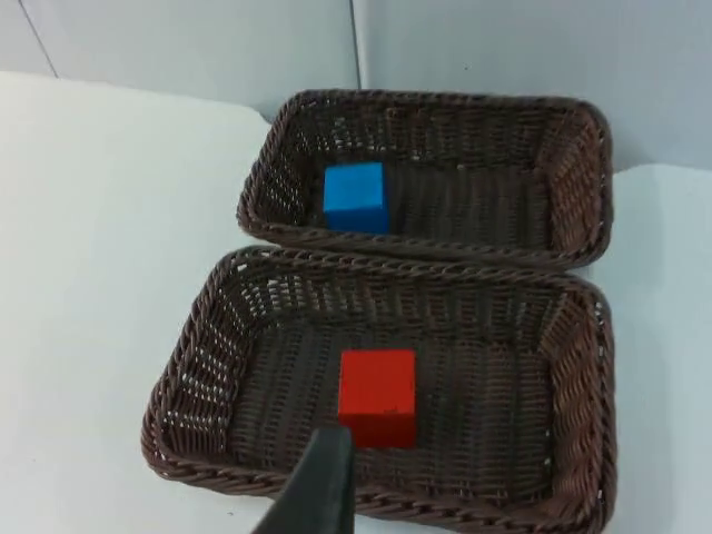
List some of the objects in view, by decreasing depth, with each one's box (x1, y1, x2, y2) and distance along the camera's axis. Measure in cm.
1. brown wicker basket: [238, 90, 613, 267], 62.5 cm
2. blue cube: [324, 162, 388, 234], 55.6 cm
3. brown wicker basket: [141, 248, 616, 534], 49.8 cm
4. red cube: [338, 349, 416, 448], 43.7 cm

